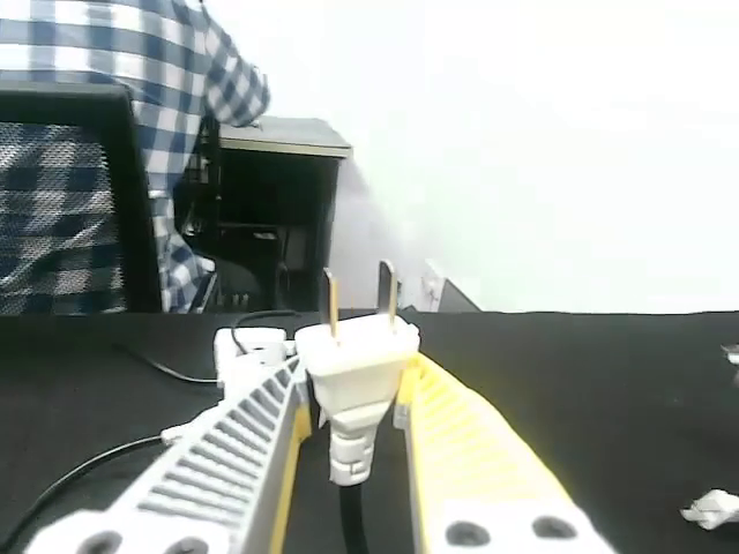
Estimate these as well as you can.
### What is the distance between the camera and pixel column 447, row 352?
approx. 0.4 m

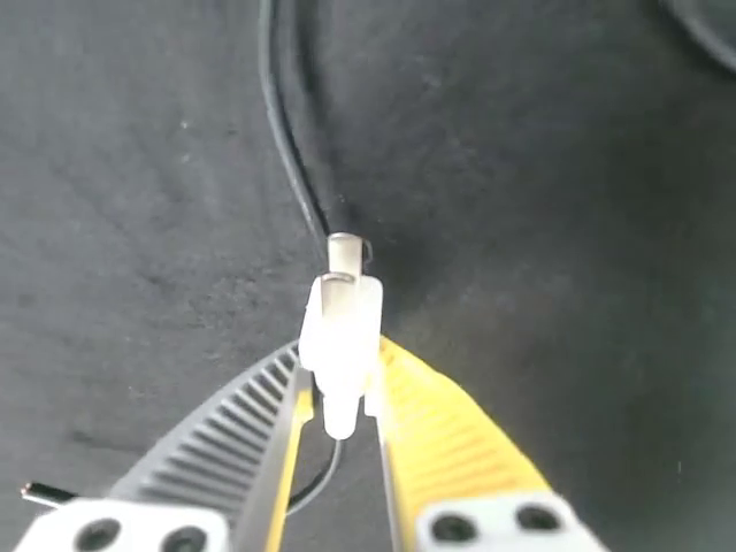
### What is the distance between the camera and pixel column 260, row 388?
approx. 0.1 m

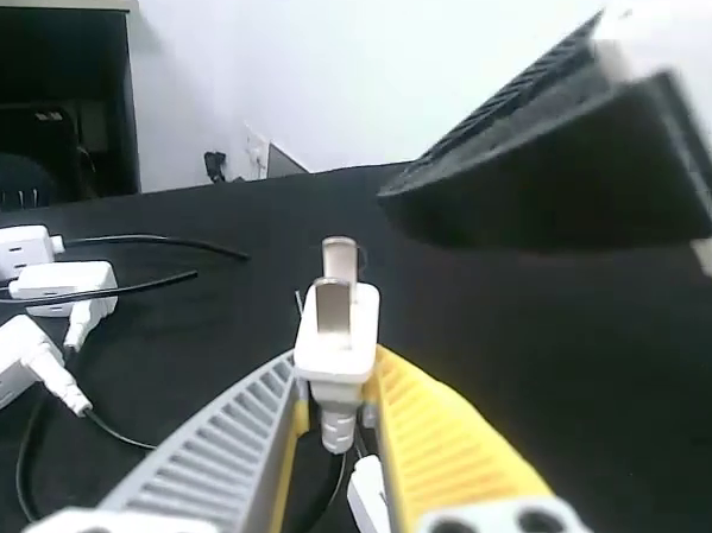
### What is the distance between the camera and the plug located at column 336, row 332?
approx. 0.1 m

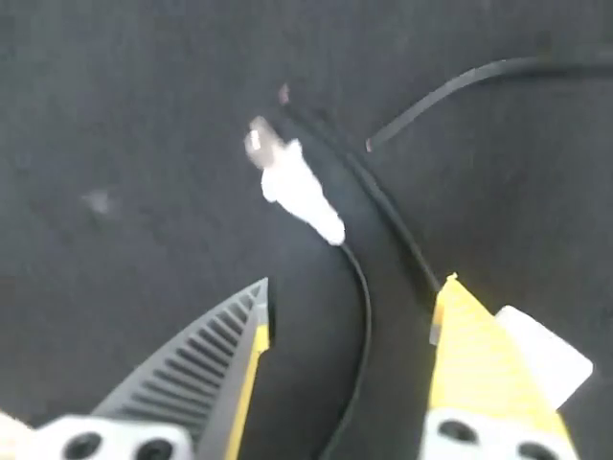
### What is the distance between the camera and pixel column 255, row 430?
approx. 0.2 m

